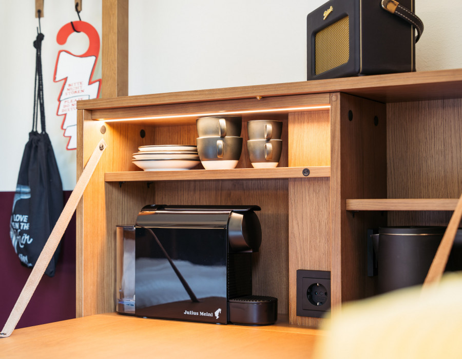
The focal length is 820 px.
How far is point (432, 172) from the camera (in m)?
1.795
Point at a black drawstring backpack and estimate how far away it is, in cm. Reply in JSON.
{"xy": [36, 186], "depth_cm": 223.1}
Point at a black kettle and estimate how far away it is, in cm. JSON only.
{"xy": [404, 255], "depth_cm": 160.4}
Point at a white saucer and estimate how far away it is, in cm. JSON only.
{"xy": [166, 164], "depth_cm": 184.7}
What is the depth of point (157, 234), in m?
1.836
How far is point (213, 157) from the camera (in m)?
1.783
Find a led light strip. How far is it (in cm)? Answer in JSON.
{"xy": [222, 113], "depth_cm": 176.5}
